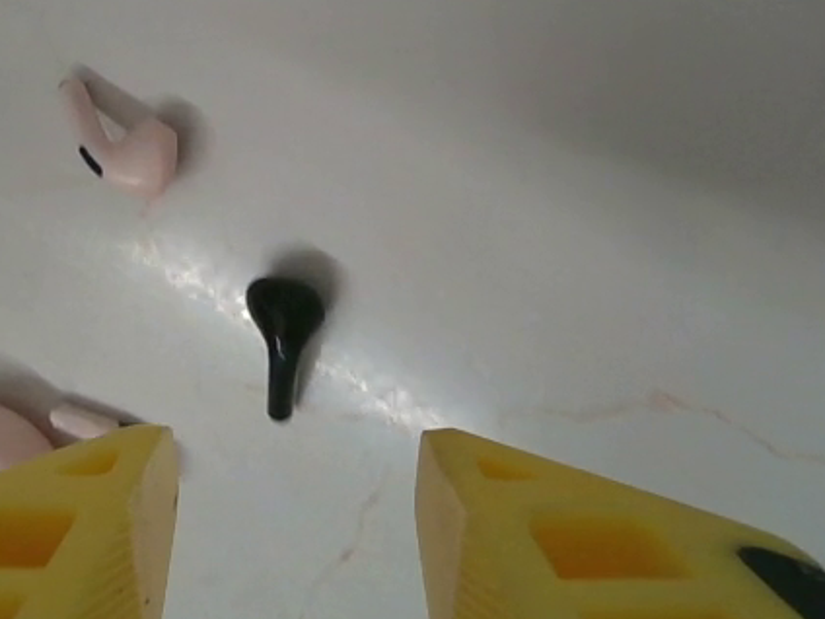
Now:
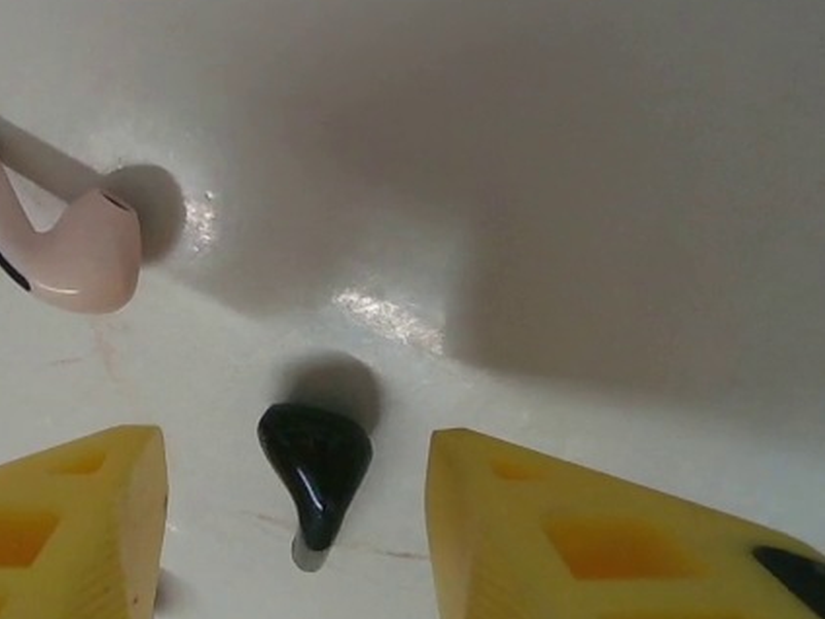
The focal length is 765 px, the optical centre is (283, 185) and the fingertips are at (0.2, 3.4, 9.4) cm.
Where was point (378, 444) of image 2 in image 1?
[333, 309]
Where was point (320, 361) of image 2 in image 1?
[295, 245]
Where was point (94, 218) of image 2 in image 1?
[148, 133]
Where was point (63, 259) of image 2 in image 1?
[125, 159]
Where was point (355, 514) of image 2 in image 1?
[314, 375]
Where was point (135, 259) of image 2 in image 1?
[172, 164]
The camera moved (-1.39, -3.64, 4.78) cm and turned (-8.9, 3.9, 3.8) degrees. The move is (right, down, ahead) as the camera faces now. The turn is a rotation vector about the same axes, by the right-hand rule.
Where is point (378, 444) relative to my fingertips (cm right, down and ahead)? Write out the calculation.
Same point in image 1: (333, 309)
Lens distortion: small
With the camera's turn undone = (333, 309) rotated by (8.9, -3.9, -3.8) degrees = (285, 187)
Parallax in y = 187 - 444 = -257 px
Pixels from centre = 187 - 185 = 2 px
Depth = (focal length * move down - pixels from centre * move ahead) / parallax = (765 * (-3.64) - 2 * 4.78) / (-257) = (-2784.6 - 9.56) / (-257) = -2794.16 / (-257) = 10.9 cm
Right of the camera = (x - centre x) * depth / focal length = (378 - 283) * 10.9 / 765 = 1.4 cm
Down from the camera = (y - centre y) * depth / focal length = (444 - 185) * 10.9 / 765 = 3.7 cm
From the fingertips = (right, down, depth) - fingertips = (1.4, 3.7, 10.9) - (0.2, 3.4, 9.4) = (1.2, 0.3, 1.5) cm
If I closed now, would that point be between the fingertips? maybe
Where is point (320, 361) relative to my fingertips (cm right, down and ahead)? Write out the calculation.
Same point in image 1: (295, 245)
Lens distortion: small
With the camera's turn undone = (295, 245) rotated by (8.9, -3.9, -3.8) degrees = (243, 127)
Parallax in y = 127 - 361 = -234 px
Pixels from centre = 127 - 185 = -58 px
Depth = (focal length * move down - pixels from centre * move ahead) / parallax = (765 * (-3.64) - (-58) * 4.78) / (-234) = (-2784.6 - (-277.24)) / (-234) = -2507.36 / (-234) = 10.7 cm
Right of the camera = (x - centre x) * depth / focal length = (320 - 283) * 10.7 / 765 = 0.5 cm
Down from the camera = (y - centre y) * depth / focal length = (361 - 185) * 10.7 / 765 = 2.5 cm
From the fingertips = (right, down, depth) - fingertips = (0.5, 2.5, 10.7) - (0.2, 3.4, 9.4) = (0.3, -0.9, 1.3) cm
If I closed now, would that point be between the fingertips? no
